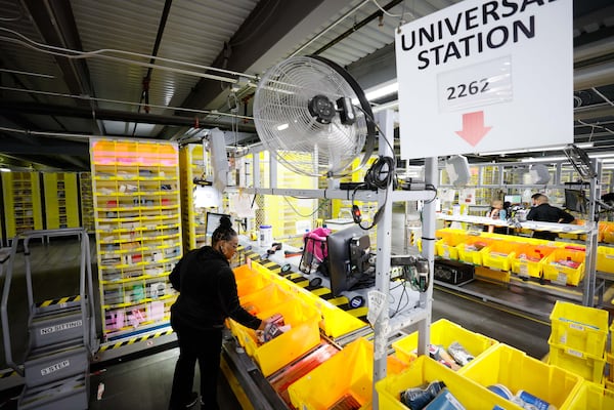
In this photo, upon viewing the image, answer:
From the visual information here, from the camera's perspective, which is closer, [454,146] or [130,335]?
[454,146]

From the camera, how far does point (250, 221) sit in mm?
4184

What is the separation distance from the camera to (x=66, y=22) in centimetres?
227

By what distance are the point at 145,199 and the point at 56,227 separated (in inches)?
344

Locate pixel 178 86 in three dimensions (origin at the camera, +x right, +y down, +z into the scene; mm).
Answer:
(-1980, -1822, 4289)

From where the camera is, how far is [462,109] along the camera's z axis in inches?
42.5

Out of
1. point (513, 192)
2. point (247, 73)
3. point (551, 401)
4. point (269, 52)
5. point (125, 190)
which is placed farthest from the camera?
point (513, 192)

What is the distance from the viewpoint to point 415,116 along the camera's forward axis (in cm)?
120

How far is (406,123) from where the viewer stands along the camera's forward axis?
1.21m

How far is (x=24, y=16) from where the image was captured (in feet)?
7.72

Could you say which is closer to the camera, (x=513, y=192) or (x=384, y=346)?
(x=384, y=346)

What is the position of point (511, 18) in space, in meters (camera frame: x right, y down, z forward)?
(0.69, -0.63, 0.95)

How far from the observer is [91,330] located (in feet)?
11.2

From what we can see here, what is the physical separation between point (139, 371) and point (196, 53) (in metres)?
3.81

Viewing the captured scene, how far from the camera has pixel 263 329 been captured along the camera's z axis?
7.18ft

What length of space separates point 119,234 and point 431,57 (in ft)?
14.4

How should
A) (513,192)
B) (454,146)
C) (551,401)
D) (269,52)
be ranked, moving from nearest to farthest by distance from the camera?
(454,146) → (551,401) → (269,52) → (513,192)

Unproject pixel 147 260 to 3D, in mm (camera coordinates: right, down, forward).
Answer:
(-2386, 836, 4172)

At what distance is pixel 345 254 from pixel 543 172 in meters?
5.35

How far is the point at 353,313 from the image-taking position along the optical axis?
1692 mm

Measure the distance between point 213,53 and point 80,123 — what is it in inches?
246

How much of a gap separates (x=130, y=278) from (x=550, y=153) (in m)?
14.0
